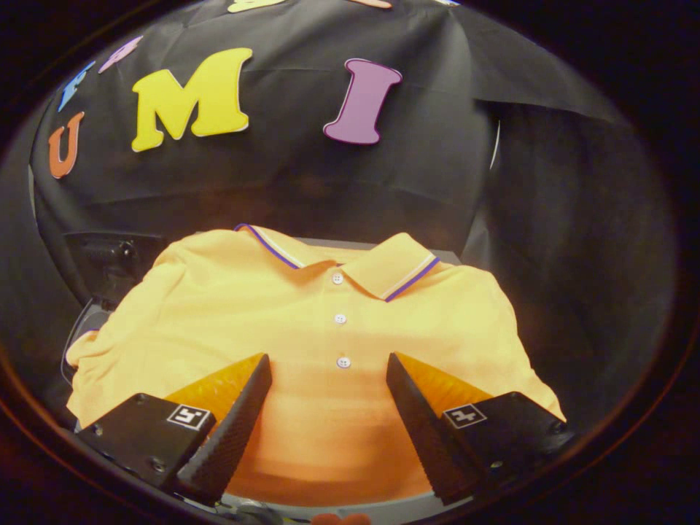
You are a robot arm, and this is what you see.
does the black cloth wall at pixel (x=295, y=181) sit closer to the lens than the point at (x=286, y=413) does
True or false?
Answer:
False
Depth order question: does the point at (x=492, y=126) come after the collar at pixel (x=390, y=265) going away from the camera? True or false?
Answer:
True
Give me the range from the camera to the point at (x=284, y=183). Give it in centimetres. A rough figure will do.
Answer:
About 55 cm
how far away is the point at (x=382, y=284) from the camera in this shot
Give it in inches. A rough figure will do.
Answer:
About 7 in
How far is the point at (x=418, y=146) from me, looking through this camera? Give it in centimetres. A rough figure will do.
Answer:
About 50 cm
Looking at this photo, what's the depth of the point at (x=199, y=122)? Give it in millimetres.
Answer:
About 381 mm
